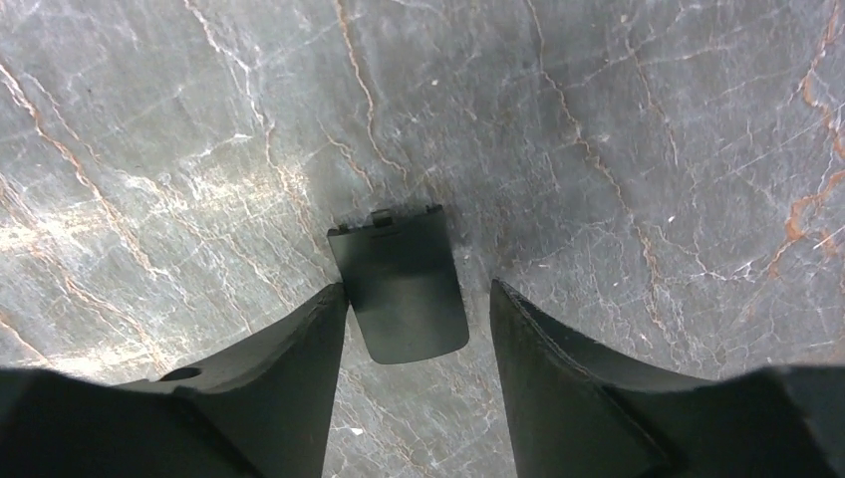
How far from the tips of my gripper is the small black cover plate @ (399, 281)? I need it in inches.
0.4

